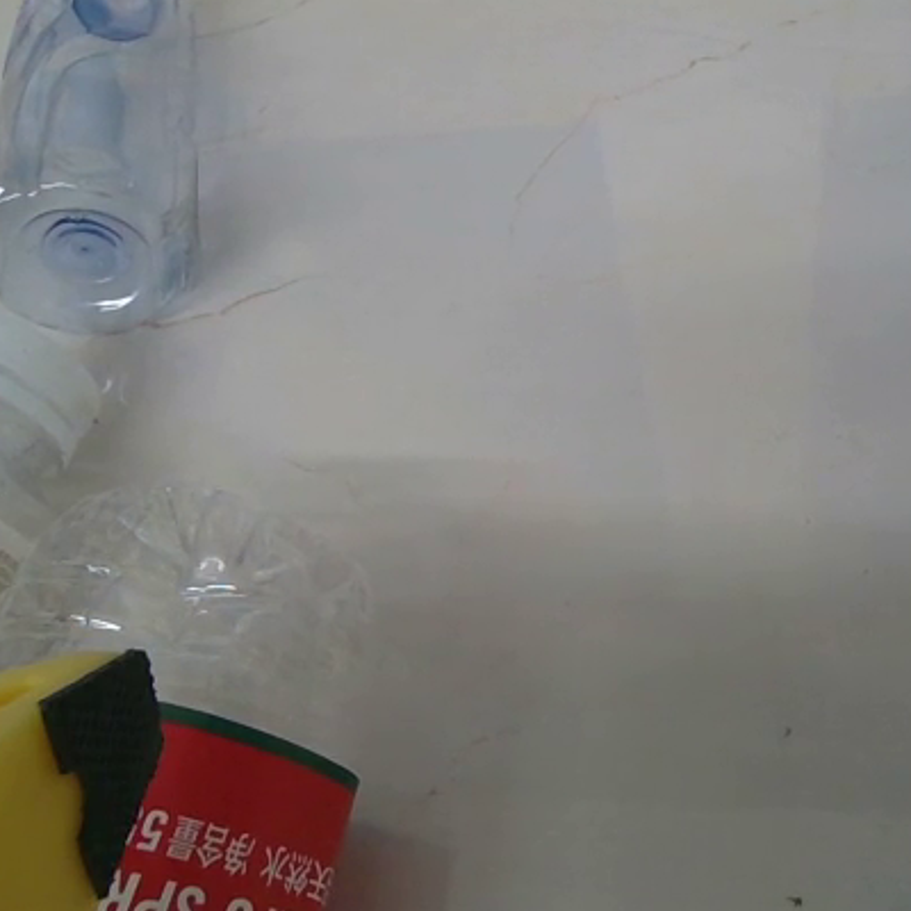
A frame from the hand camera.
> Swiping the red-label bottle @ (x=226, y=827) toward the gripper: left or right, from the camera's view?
right
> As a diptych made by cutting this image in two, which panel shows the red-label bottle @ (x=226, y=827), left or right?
left
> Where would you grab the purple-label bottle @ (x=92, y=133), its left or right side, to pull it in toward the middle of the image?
right
